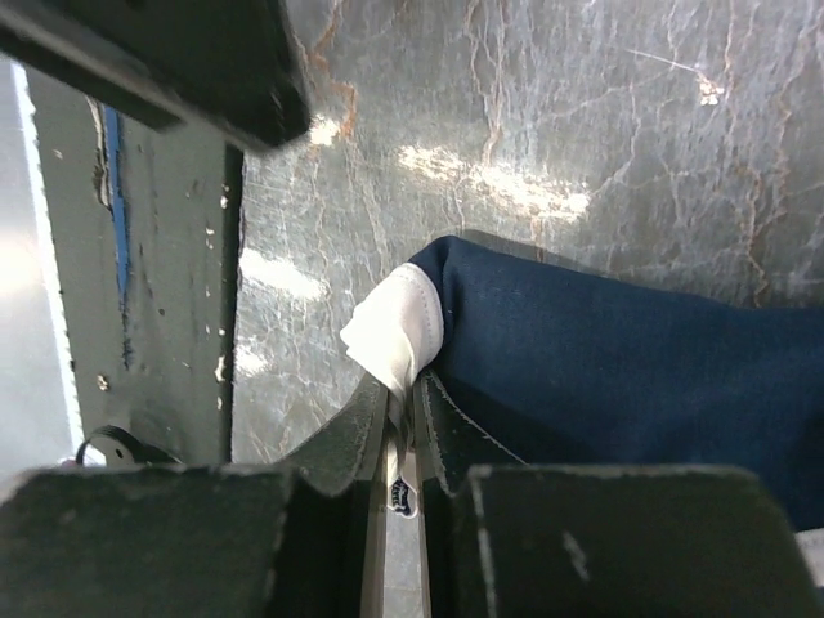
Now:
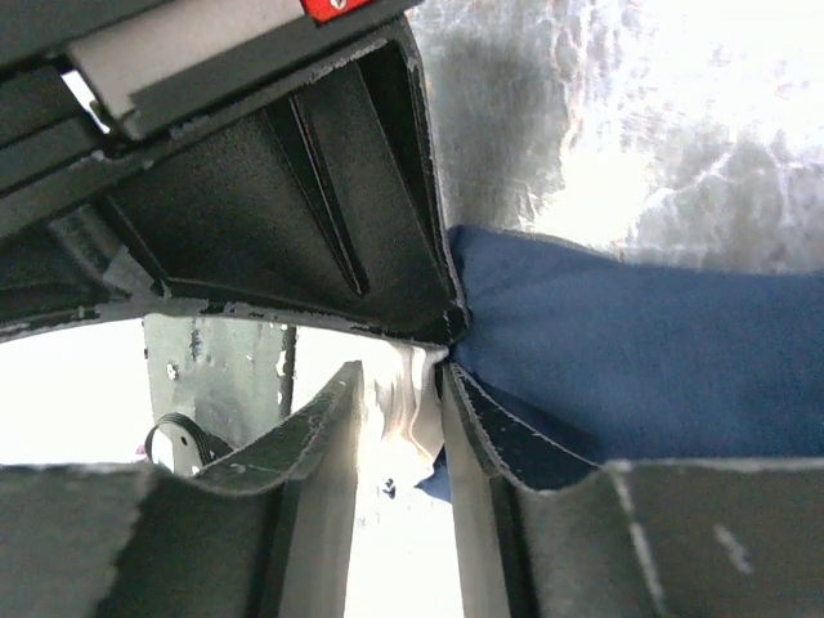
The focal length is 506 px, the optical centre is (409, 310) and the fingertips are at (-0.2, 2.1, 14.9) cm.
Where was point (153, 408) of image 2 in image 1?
[83, 422]
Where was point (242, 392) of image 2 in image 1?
[180, 400]
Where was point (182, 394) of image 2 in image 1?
[115, 405]
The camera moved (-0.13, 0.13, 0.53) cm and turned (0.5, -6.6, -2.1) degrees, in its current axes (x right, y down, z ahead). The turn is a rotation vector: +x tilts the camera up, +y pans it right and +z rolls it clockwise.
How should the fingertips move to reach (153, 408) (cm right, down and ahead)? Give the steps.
In image 1: (83, 422)
Lens distortion: small
Without the rotation = (83, 422) rotated by (-0.5, 6.6, 2.1) degrees = (156, 409)
Parallax in x = 156 - 153 = 3 px, too small to triangulate
Estimated depth ≈ 30.0 cm
Right of the camera ≈ -15.3 cm
Down from the camera ≈ 5.9 cm
From the fingertips = (right, down, depth) - fingertips = (-15.3, 5.9, 30.0) - (-0.2, 2.1, 14.9) = (-15.1, 3.8, 15.1) cm
Between the fingers? no
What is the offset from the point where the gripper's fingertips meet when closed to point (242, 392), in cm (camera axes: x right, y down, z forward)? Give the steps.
In image 1: (180, 400)
Lens distortion: small
Without the rotation = (180, 400) rotated by (-0.5, 6.6, 2.1) degrees = (244, 393)
Parallax in x = 244 - 242 = 2 px, too small to triangulate
Estimated depth ≈ 23.6 cm
Right of the camera = (x - centre x) × depth / focal length = (242 - 409) × 23.6 / 506 = -7.8 cm
Down from the camera = (y - centre y) × depth / focal length = (392 - 310) × 23.6 / 506 = 3.8 cm
From the fingertips = (right, down, depth) - fingertips = (-7.8, 3.8, 23.6) - (-0.2, 2.1, 14.9) = (-7.6, 1.7, 8.7) cm
Between the fingers? no
